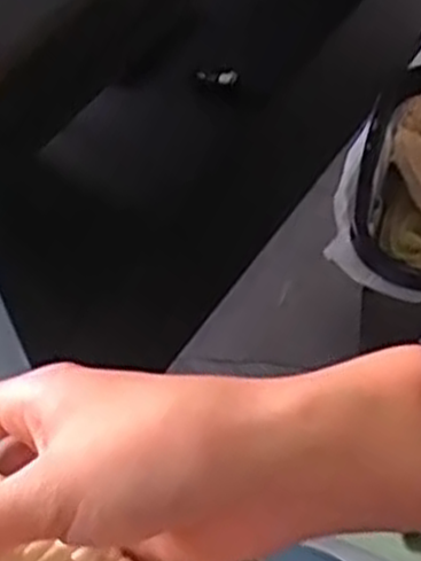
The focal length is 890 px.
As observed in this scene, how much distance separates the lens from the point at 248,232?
2.314 feet

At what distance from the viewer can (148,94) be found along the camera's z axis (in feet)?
2.198

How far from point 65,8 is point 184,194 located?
0.163 metres

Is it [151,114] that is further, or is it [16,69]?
[151,114]

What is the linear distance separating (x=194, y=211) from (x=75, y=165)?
9.7 centimetres

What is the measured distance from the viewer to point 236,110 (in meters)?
0.683

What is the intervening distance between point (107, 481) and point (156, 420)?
2.0 centimetres

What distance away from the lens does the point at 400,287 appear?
0.546 m

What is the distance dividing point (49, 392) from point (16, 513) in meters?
0.041

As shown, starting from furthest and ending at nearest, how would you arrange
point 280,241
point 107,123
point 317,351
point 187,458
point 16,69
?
point 280,241 → point 317,351 → point 107,123 → point 16,69 → point 187,458

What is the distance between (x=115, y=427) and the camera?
233mm

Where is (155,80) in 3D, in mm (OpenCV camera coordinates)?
(-41, -148, 669)

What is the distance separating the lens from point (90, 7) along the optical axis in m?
0.618

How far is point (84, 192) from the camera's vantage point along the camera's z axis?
672 millimetres

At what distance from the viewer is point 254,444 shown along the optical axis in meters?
0.226

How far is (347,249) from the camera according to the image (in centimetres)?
55.5

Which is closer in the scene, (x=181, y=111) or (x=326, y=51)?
(x=181, y=111)

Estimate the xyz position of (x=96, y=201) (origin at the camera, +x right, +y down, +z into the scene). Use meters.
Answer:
(-0.086, -0.059, 0.676)

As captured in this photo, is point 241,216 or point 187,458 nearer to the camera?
point 187,458

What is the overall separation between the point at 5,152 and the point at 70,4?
11.1cm

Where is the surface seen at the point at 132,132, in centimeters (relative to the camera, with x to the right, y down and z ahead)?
(-5.8, -11.1, 67.3)

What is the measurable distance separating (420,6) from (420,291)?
462mm

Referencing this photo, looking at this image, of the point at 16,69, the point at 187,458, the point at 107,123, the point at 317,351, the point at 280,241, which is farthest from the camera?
the point at 280,241
